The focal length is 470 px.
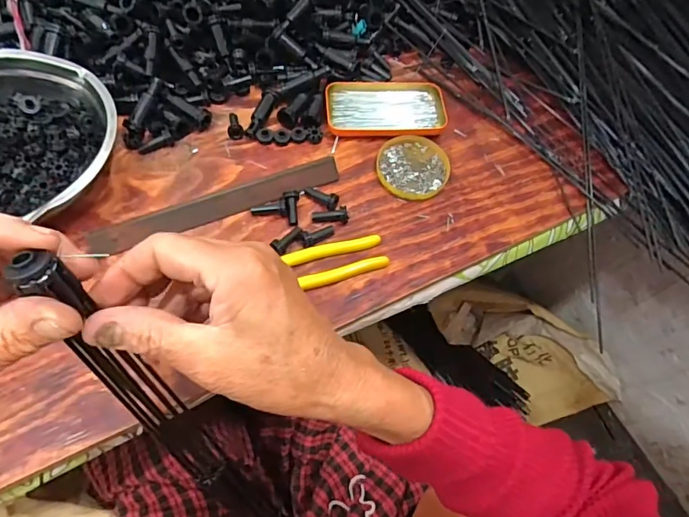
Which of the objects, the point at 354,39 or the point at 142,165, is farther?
the point at 354,39

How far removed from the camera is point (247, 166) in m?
0.532

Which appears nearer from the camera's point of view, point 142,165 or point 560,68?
point 142,165

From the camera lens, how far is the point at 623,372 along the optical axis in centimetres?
107.4

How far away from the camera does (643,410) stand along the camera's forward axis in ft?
3.504

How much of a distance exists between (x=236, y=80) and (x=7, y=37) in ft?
0.831

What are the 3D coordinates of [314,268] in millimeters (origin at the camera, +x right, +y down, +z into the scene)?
(-31, 10, 480)

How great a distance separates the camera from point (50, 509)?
1.963 feet

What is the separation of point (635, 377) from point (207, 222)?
1.022 metres

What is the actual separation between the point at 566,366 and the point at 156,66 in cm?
107.8

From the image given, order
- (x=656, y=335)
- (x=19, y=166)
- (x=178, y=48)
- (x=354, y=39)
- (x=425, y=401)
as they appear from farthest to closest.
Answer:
1. (x=656, y=335)
2. (x=354, y=39)
3. (x=178, y=48)
4. (x=19, y=166)
5. (x=425, y=401)

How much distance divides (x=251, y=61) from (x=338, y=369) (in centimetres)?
46.9

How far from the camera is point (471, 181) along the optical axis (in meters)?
0.552

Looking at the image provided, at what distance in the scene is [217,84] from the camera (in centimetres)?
55.8

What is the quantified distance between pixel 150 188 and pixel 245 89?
0.175 metres

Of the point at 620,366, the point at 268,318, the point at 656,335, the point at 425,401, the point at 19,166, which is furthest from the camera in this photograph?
the point at 620,366

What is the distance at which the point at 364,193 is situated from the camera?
1.725 ft

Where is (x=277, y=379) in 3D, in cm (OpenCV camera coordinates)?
(-3.1, 5.6, 21.6)

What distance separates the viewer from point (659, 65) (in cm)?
55.2

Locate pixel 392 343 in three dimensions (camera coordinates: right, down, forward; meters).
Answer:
(0.123, 0.219, 1.199)

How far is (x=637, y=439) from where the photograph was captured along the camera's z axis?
1.133 m

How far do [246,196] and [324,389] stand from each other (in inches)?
12.51

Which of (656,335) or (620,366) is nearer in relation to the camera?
(656,335)
